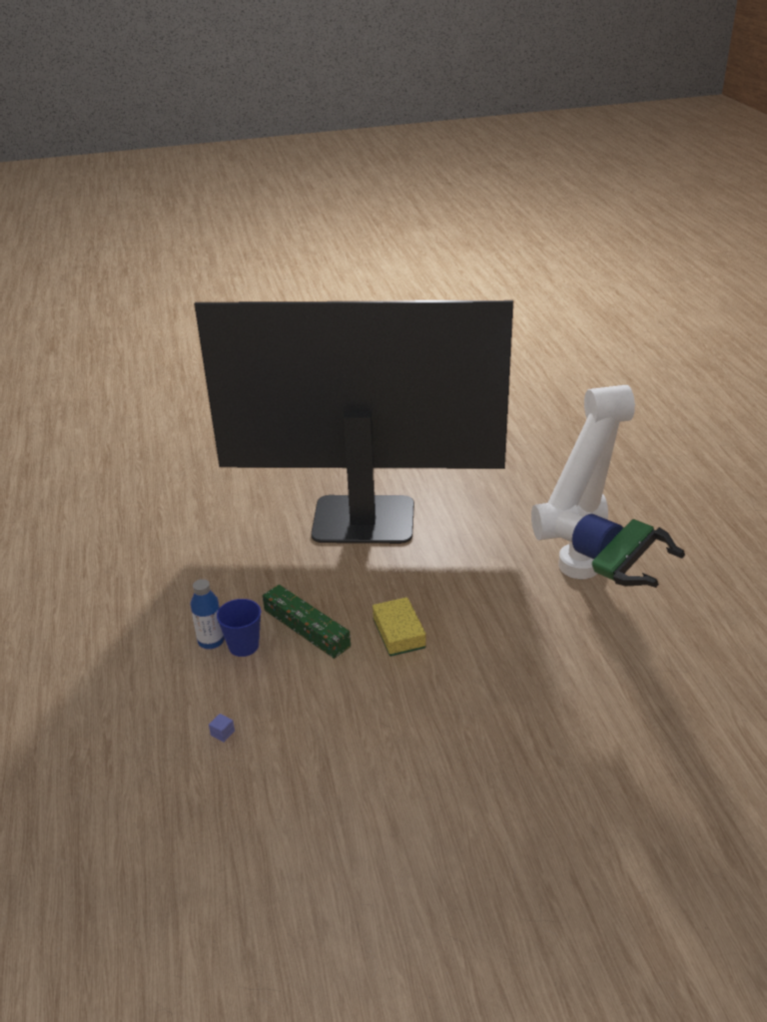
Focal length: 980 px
Give me the range from the camera to the cube seen at (221, 728).

Its depth is about 164 centimeters.

Give me the range from the camera to the monitor seen at (359, 395).

Its depth is about 197 centimeters.

Give me the range from the camera to the point at (99, 316).

Its depth is about 307 centimeters.

Give me the range from the camera to the bottle seen at (206, 616).

Its depth is about 179 centimeters.

Give me the range from the camera to the sponge seen at (398, 627).

Its depth is about 182 centimeters.

Give me the range from the camera to the point at (397, 426).

Its depth is about 201 centimeters.

